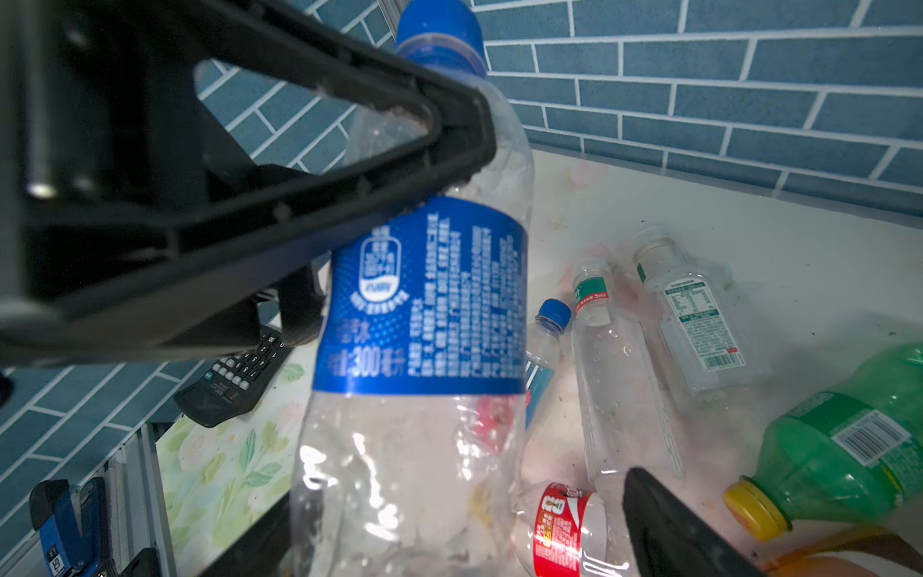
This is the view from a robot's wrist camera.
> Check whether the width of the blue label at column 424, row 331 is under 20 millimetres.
No
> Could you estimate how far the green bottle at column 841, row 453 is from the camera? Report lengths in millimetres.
188 millimetres
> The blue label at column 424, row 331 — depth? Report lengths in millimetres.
66 millimetres
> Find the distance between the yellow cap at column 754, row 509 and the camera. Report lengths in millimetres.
202 millimetres
